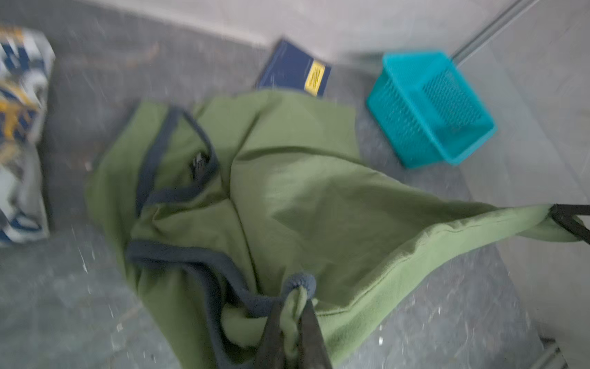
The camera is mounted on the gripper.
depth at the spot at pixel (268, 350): 0.07 m
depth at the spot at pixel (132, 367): 0.23 m
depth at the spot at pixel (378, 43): 0.62 m
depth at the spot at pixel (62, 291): 0.23 m
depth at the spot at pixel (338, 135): 0.49 m
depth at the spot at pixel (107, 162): 0.29 m
